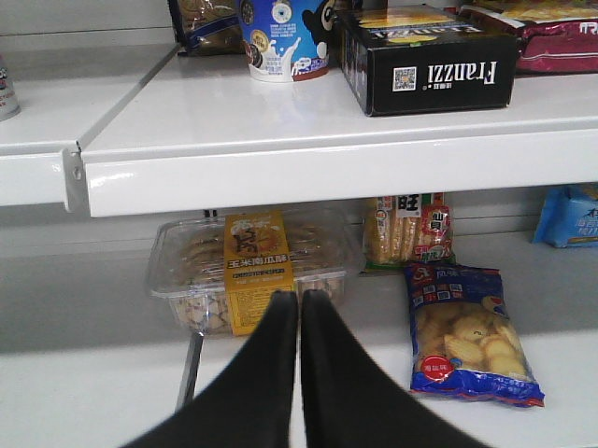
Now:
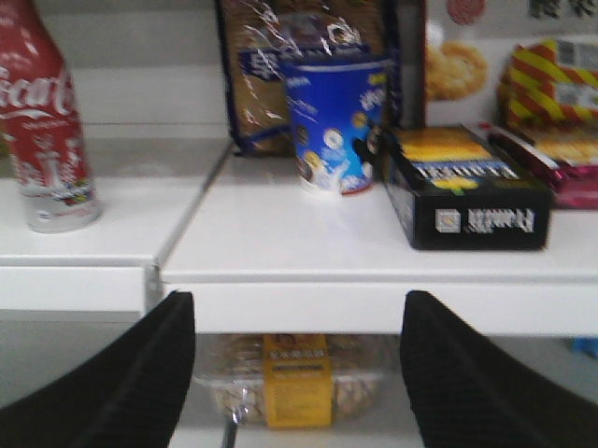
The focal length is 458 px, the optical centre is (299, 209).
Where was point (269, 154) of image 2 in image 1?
[218, 51]
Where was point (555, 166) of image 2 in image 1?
[521, 25]
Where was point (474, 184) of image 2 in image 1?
[432, 37]
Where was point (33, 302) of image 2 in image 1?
out of view
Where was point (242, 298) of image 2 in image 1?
[177, 174]
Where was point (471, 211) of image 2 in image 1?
[430, 68]
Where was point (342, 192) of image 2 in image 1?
[293, 75]
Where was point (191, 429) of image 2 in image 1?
[158, 347]
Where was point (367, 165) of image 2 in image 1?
[321, 44]
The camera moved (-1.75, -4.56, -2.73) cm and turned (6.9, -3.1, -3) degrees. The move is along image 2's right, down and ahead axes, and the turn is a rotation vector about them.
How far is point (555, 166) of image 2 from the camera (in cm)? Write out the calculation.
In image 1: (521, 25)
Lens distortion: small
Corrected for the turn = (521, 25) rotated by (-6.9, 3.1, 3) degrees = (551, 94)
Disparity in y = 94 - 166 = -72 px
Pixels from centre = 94 - 209 = -115 px
Depth = (focal length × move down - pixels from centre × move ahead) / disparity = (458 × (-4.56) - (-115) × (-2.73)) / (-72) = (-2088.48 - 313.95) / (-72) = -2402.43 / (-72) = 33.4 cm
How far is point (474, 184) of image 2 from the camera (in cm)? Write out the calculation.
In image 1: (432, 37)
Lens distortion: small
Corrected for the turn = (432, 37) rotated by (-6.9, 3.1, 3) degrees = (461, 103)
Disparity in y = 103 - 184 = -81 px
Pixels from centre = 103 - 209 = -106 px
Depth = (focal length × move down - pixels from centre × move ahead) / disparity = (458 × (-4.56) - (-106) × (-2.73)) / (-81) = (-2088.48 - 289.38) / (-81) = -2377.86 / (-81) = 29.4 cm
